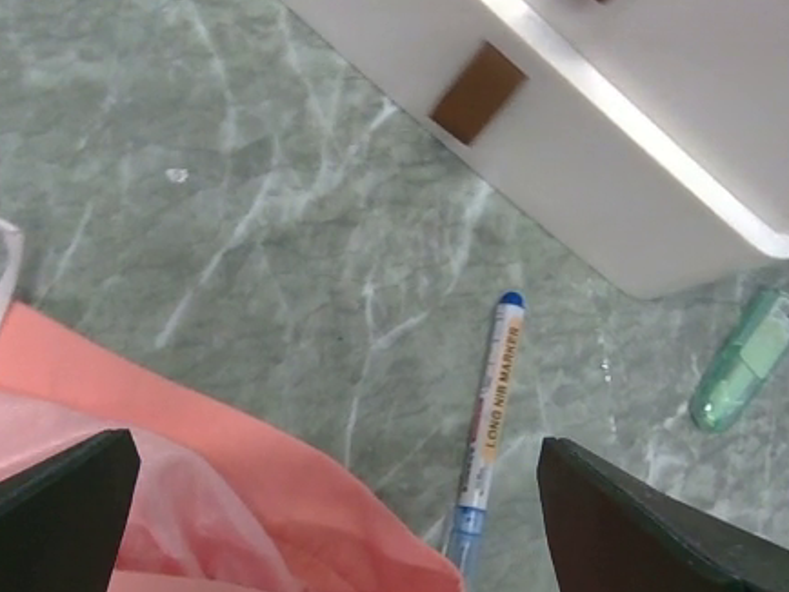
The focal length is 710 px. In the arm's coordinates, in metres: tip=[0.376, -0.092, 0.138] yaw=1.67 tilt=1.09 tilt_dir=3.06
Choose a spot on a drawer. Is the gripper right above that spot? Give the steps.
Drawer: at (739, 35)
Where the gripper would land: (244, 467)
Offset right in the picture: about 0.112 m
Offset up in the picture: about 0.117 m
Picture right, in the arm's axes = (cos(yaw), sin(yaw)) = (cos(1.67), sin(1.67)) = (-0.099, 0.995)
Picture up, in the arm's axes = (-sin(yaw), cos(yaw)) = (-0.995, -0.099)
Move = offset right * picture right + offset up * picture up = 0.112 * (-0.099, 0.995) + 0.117 * (-0.995, -0.099) = (-0.128, 0.100) m
New position = tip + move = (0.376, -0.092) + (-0.128, 0.100) = (0.248, 0.008) m
Distance to move = sqrt((-0.128)^2 + 0.100^2) = 0.162 m
Lined up (within 0.02 m)? 0.162 >= 0.02, so no
